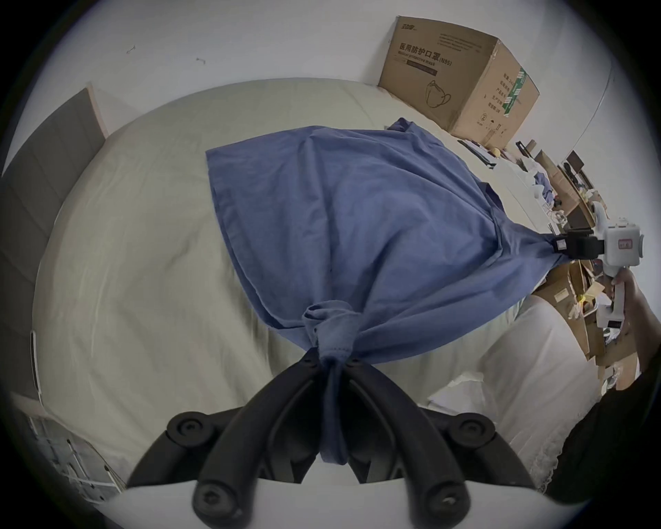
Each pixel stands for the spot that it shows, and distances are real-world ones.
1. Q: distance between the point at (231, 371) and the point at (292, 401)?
12.7 cm
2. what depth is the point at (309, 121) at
36.9 cm
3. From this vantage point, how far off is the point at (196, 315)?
16.6 cm
